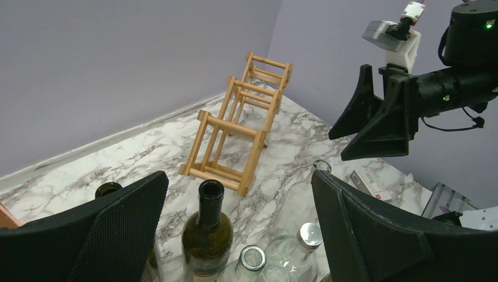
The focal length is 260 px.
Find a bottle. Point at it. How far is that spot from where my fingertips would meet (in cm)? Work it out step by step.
Where the fingertips would meet: pixel (238, 176), depth ≈ 14.9 cm
Bottle: pixel (208, 229), depth ≈ 33.1 cm
Forward = object depth - fingertip depth = 33.1 - 14.9 = 18.2 cm
Right of the fingertips ≈ -4.9 cm
Down from the fingertips ≈ 9.2 cm
Total distance = √(forward² + right² + down²) = √(18.2² + (-4.9)² + 9.2²) = 21.0 cm
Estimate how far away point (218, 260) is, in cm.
35.3
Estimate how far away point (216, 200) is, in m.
0.29
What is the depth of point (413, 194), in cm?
74.5
